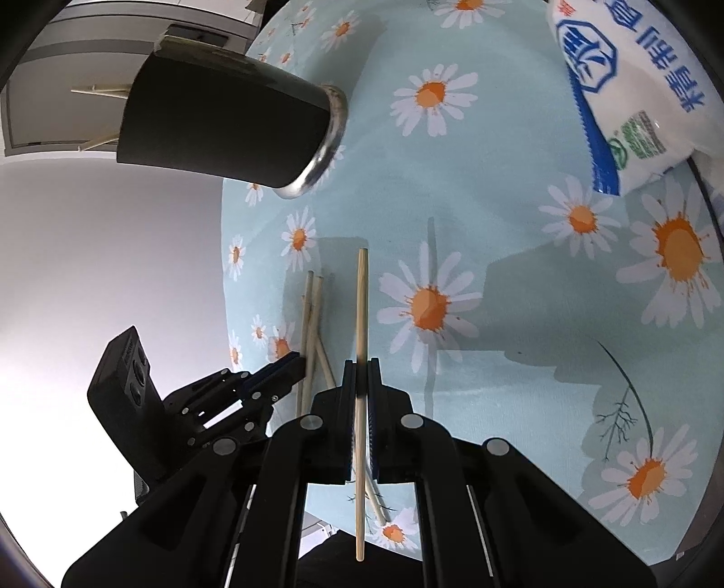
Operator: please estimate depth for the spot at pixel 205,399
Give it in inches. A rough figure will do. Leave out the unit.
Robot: 7
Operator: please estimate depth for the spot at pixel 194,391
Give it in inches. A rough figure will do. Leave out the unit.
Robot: 8
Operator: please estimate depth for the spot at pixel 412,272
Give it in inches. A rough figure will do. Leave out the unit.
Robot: 6
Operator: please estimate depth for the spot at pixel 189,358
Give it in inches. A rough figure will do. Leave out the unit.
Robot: 47
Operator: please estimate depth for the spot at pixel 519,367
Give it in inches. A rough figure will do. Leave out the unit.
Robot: 4
